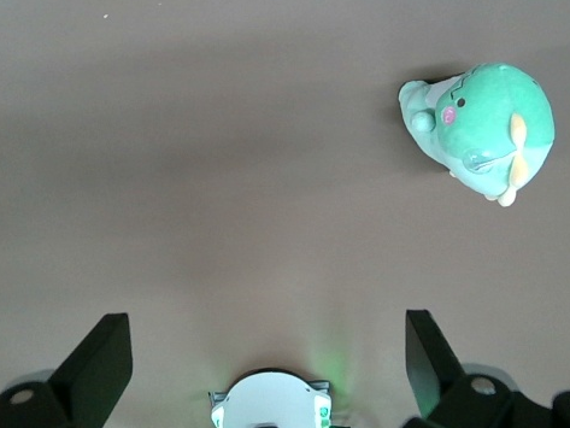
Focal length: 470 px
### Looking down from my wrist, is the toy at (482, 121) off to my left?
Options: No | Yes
No

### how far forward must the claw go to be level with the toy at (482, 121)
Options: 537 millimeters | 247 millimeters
247 millimeters

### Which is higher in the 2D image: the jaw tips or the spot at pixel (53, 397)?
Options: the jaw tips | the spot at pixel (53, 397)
the jaw tips

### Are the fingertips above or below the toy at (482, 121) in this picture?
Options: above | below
below

